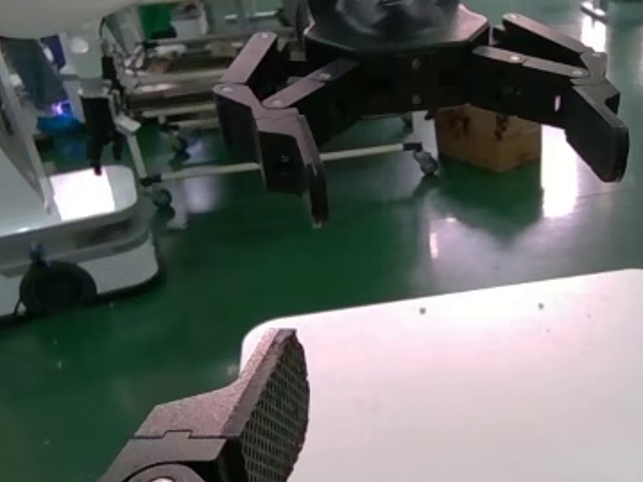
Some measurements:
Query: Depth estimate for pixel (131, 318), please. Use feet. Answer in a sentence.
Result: Its depth is about 7.7 ft.
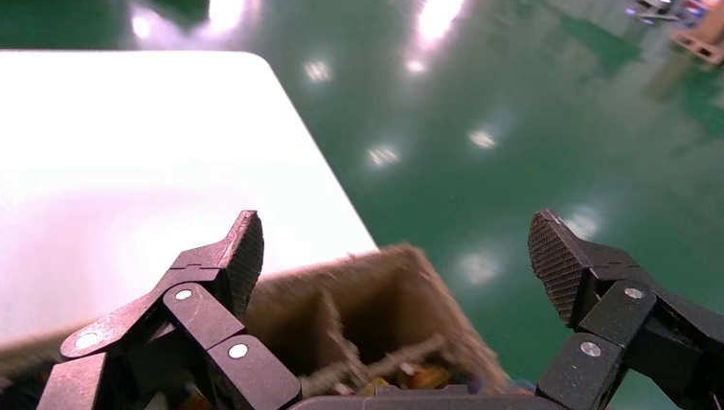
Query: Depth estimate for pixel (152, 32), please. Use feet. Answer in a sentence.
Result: Its depth is about 6.9 ft.
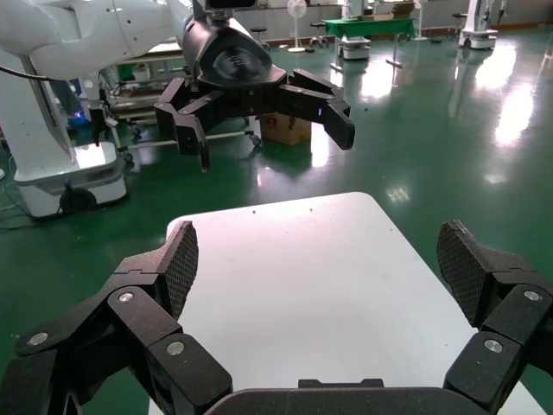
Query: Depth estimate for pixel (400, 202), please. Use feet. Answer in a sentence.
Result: Its depth is about 7.2 ft.
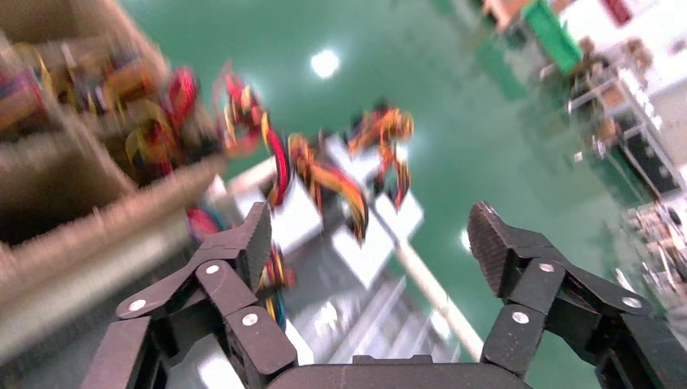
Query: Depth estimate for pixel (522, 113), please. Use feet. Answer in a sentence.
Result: Its depth is about 7.5 ft.
